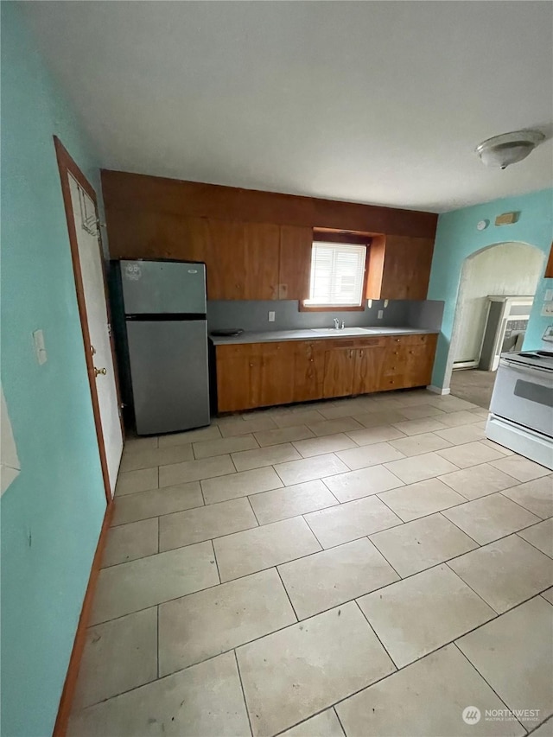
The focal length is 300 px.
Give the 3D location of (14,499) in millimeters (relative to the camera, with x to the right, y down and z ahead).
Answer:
(-729, 365, 836)

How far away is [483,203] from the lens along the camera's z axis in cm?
344

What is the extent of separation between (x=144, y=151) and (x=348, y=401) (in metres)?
3.29

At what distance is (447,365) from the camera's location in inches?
162

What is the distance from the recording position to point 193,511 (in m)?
2.00

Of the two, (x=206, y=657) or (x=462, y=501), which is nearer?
(x=206, y=657)

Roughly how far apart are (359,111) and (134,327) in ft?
7.20

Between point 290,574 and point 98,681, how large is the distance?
0.88 metres

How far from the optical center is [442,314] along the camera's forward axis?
13.4 feet

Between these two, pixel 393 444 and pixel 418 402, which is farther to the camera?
pixel 418 402

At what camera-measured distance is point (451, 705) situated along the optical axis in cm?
112

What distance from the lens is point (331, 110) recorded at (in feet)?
5.38

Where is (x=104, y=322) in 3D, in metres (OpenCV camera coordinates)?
(-1.35, -0.36, 2.37)

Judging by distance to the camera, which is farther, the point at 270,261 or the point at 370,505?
the point at 270,261

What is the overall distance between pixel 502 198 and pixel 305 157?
241 centimetres

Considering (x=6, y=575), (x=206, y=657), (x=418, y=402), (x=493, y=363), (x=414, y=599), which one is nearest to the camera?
(x=6, y=575)

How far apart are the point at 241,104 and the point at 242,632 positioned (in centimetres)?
260

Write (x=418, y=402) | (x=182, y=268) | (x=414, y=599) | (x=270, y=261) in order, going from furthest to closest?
(x=418, y=402)
(x=270, y=261)
(x=182, y=268)
(x=414, y=599)

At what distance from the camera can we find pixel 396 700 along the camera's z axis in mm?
1128

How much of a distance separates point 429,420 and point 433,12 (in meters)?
3.24

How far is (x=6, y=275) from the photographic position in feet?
2.95

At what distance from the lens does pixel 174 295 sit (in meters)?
2.63

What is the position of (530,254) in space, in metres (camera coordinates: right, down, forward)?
(4.30, -1.93, 5.10)
